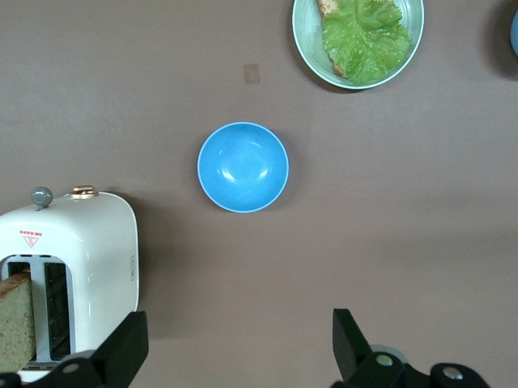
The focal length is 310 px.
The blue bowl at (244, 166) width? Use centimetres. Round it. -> 13 cm.
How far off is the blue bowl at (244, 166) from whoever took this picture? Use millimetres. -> 502 mm.
